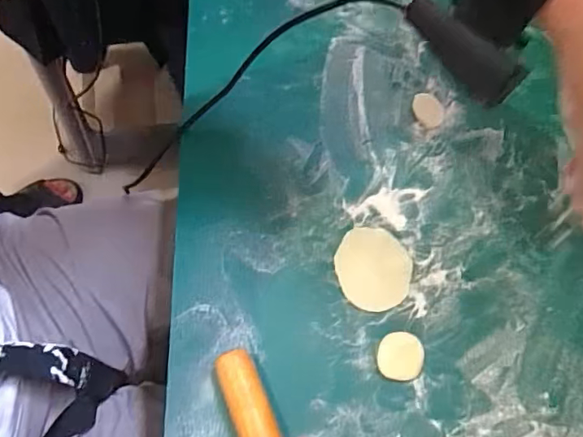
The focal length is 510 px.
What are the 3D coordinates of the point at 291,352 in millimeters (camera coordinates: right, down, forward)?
(0, 103, 387)

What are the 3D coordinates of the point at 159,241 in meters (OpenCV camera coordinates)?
(-0.139, 0.024, 0.533)

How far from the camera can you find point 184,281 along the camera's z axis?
0.407 metres

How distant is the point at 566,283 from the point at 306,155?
9.49 inches

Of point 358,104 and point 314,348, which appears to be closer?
point 314,348

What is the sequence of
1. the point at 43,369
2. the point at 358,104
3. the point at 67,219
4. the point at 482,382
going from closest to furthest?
the point at 482,382 < the point at 43,369 < the point at 358,104 < the point at 67,219

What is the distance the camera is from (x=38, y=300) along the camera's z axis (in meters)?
0.489

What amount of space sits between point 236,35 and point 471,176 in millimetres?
271

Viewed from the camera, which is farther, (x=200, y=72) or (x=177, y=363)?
(x=200, y=72)

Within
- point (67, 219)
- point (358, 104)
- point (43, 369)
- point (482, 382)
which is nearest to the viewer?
point (482, 382)

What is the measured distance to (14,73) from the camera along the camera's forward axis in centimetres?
106.4

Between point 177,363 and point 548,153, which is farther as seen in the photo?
point 548,153

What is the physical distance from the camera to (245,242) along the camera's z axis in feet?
1.383

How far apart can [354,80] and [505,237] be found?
7.97 inches

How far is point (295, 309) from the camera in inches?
15.73

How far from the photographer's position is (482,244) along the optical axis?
0.420 meters

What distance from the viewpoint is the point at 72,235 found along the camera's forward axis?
527 millimetres

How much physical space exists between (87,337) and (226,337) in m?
0.197

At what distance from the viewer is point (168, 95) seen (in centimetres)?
137.4

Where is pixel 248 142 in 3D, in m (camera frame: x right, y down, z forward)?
(-0.039, -0.069, 0.462)

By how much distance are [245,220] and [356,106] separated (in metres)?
0.156

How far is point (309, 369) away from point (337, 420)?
0.041 m

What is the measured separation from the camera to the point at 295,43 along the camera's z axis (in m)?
0.502
